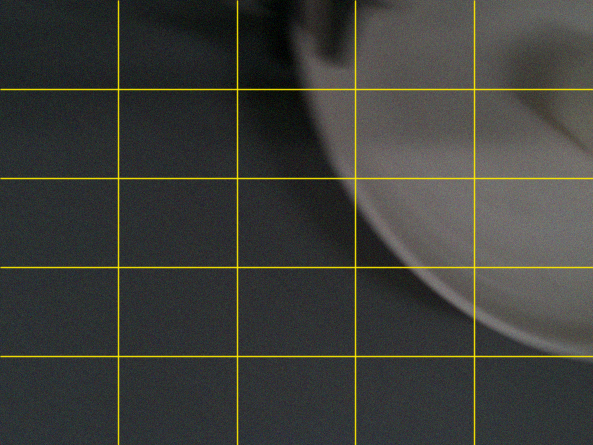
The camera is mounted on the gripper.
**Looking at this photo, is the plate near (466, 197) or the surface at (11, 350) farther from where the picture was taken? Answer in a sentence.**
The plate near (466, 197) is further away.

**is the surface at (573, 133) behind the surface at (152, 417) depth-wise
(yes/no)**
Yes.

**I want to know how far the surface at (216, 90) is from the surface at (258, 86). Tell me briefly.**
Around 13 millimetres.

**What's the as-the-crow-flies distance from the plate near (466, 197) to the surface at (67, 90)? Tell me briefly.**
About 126 millimetres, straight-line.

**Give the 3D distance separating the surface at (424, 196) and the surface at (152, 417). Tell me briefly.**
Just about 103 millimetres.

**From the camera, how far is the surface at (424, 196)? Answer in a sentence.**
The camera is 164 millimetres from the surface at (424, 196).

